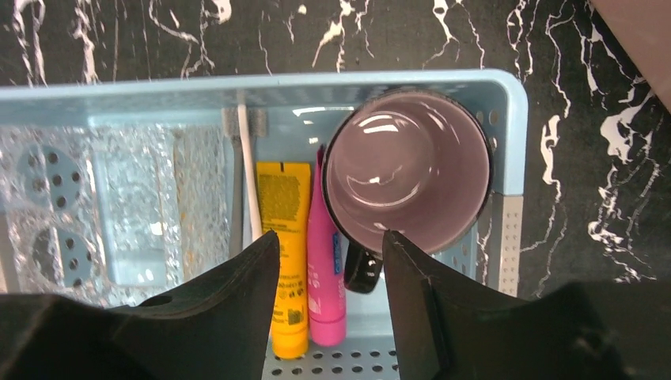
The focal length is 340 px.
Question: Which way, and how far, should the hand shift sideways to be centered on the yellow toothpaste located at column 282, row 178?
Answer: 29 millimeters to the left

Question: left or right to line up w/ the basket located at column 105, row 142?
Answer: Left

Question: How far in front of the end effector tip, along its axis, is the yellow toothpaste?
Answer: 85 millimeters

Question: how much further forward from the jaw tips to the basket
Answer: 52 millimeters

